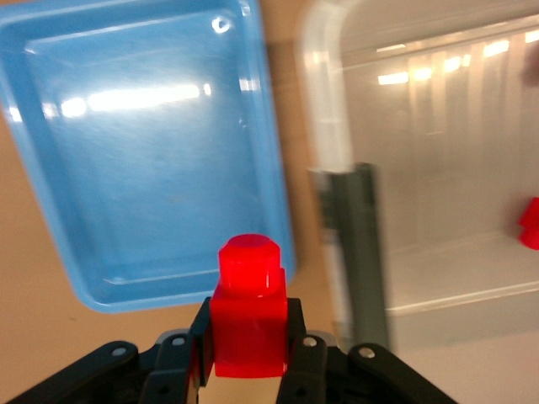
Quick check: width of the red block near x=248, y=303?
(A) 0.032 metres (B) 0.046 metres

(A)

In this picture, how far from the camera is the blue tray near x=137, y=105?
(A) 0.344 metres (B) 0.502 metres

(A)

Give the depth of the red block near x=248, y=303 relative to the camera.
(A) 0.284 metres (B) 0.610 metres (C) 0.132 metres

(C)

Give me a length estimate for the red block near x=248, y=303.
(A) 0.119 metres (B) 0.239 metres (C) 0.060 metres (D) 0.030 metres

(C)

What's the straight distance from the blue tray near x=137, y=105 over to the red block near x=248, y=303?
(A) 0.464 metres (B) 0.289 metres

(B)

